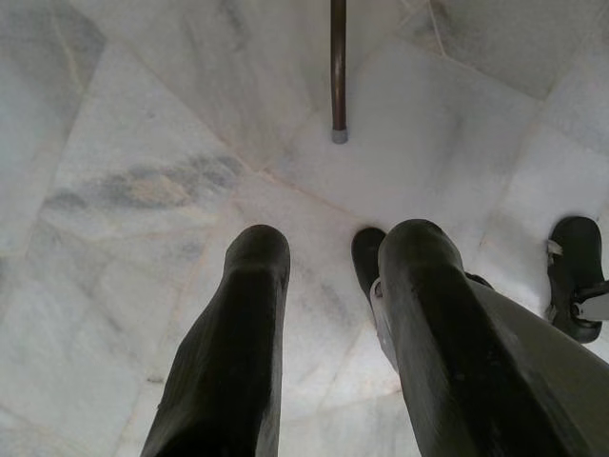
the metal table leg at pixel x=338, y=68 distance from the pale marble floor at pixel x=143, y=143	319 millimeters
pixel x=299, y=220 distance from pixel x=140, y=250	257 millimeters
pixel x=292, y=169 distance from pixel x=276, y=54	169 millimeters
pixel x=360, y=122 distance from pixel x=268, y=32	187 millimeters
pixel x=360, y=122 z-depth	562 millimeters
